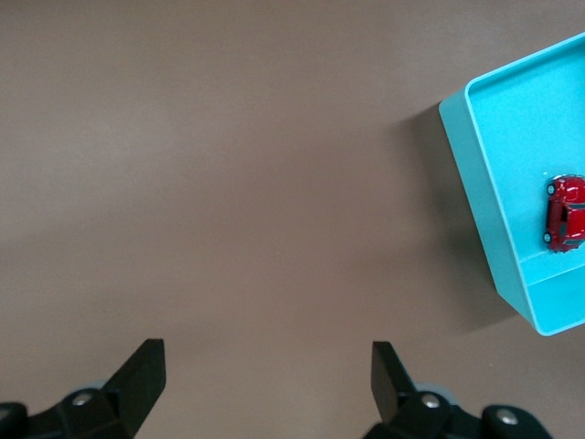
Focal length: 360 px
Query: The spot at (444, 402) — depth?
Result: Depth: 10.4 cm.
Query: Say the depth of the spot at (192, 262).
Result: Approximately 51.3 cm.
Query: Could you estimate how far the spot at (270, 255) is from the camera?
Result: 51.1 cm from the camera.
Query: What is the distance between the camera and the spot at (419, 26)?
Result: I'd say 45.4 cm.
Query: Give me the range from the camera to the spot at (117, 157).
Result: It's roughly 48.5 cm from the lens.
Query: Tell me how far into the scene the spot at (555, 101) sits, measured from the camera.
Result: I'd estimate 47.3 cm.
